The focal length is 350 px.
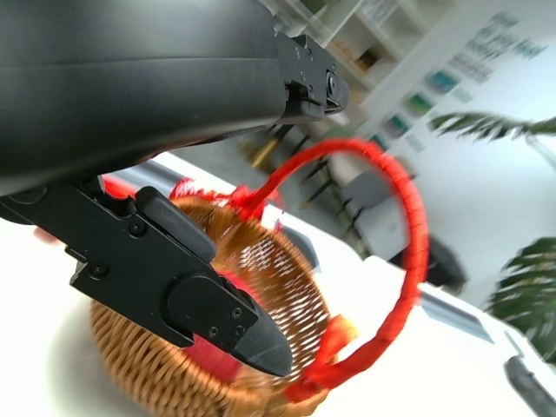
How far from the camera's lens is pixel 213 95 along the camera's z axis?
0.228 ft

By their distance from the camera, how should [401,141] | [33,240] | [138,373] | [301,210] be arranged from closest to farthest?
[138,373]
[33,240]
[301,210]
[401,141]

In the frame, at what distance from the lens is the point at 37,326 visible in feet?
0.725

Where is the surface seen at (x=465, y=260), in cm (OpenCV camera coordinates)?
(131.6, 37.2, 246.9)

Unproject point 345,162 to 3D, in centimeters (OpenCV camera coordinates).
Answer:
(52.9, -39.5, 291.7)

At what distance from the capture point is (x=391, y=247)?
2.981 meters

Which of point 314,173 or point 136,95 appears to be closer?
point 136,95

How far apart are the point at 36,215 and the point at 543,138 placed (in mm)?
2952

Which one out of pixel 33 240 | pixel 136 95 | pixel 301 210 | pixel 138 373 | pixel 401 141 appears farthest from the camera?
pixel 401 141

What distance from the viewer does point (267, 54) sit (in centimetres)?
7.9

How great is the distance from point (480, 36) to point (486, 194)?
147.9 cm

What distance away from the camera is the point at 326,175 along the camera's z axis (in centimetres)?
340.3

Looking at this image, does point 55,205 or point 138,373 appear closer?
point 55,205

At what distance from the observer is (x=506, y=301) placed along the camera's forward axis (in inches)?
50.47

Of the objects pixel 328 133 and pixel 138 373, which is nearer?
pixel 138 373

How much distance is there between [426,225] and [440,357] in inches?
93.17

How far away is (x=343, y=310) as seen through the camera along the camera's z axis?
0.489m

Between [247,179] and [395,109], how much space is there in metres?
1.821

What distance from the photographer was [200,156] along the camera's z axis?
238.7cm

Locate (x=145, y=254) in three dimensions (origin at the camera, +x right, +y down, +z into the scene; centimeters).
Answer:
(-3.5, 1.2, 8.7)

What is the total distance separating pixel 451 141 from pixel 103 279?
3182 mm

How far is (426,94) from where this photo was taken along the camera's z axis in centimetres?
321.1

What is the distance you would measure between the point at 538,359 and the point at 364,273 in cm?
83.3
